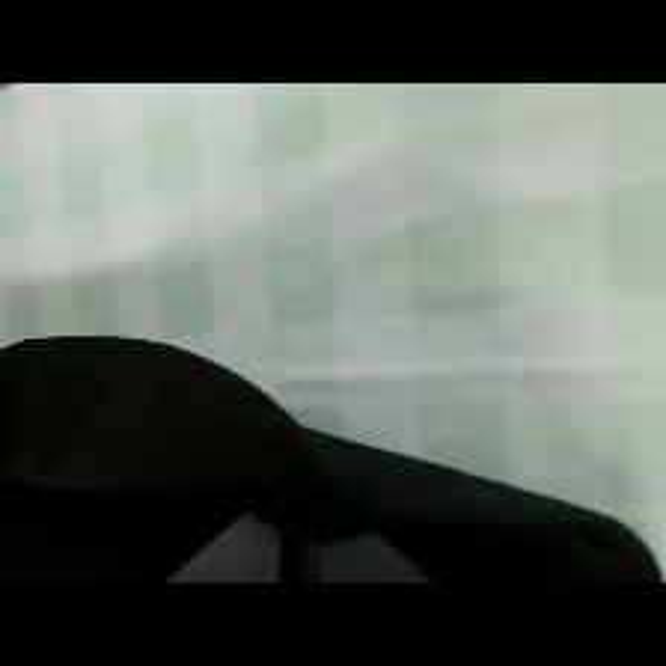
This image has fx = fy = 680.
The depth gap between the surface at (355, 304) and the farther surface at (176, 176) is two inches.
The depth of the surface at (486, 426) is eleven inches.
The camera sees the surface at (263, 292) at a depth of fourteen inches.
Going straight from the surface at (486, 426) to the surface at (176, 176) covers eight inches.
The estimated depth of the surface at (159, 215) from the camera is fifteen inches.
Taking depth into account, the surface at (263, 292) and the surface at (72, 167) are seven inches apart.
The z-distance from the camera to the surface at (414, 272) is twelve inches.
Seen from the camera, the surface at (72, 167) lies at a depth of seventeen inches.
